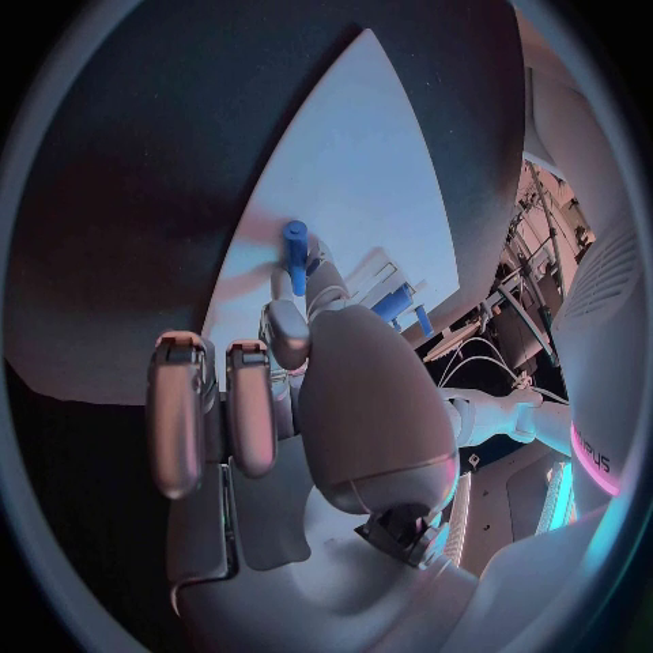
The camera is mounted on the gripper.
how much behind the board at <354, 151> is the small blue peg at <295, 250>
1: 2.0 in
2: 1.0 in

2

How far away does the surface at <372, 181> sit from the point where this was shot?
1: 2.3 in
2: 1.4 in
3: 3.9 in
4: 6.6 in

3

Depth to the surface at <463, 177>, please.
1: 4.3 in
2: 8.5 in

1

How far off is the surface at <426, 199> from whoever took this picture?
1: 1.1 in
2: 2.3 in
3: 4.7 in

3

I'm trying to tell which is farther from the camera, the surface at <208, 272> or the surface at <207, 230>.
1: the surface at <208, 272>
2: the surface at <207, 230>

1

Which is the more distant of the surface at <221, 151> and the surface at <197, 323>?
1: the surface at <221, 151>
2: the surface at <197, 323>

2

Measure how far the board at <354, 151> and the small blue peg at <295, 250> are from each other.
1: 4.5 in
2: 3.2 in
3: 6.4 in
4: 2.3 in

4

